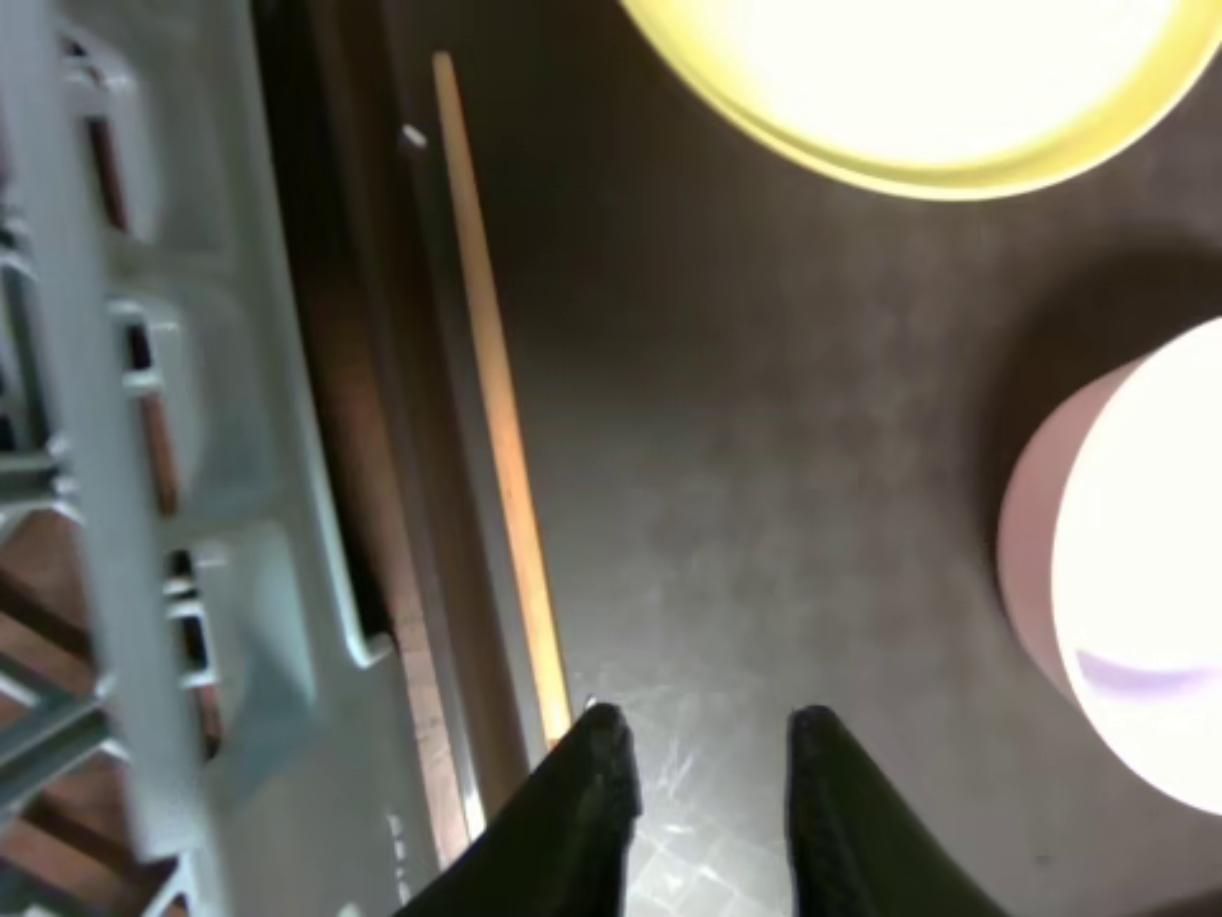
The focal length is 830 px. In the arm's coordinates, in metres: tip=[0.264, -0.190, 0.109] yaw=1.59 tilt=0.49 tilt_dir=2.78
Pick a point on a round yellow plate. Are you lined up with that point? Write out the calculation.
Round yellow plate: at (950, 100)
Spot straight below the gripper: (606, 589)
Gap right in the image: about 0.088 m
Gap up in the image: about 0.129 m
Image right, in the arm's axes = (cos(yaw), sin(yaw)) = (cos(1.59), sin(1.59)) = (-0.019, 1.000)
Image up, in the arm's axes = (-sin(yaw), cos(yaw)) = (-1.000, -0.019)
Move = gap right * image right + gap up * image up = 0.088 * (-0.019, 1.000) + 0.129 * (-1.000, -0.019) = (-0.131, 0.086) m
New position = tip + move = (0.264, -0.190) + (-0.131, 0.086) = (0.133, -0.104) m
Length of the move = sqrt((-0.131)^2 + 0.086^2) = 0.157 m
Lined up (within 0.02 m)? 0.157 >= 0.02, so no
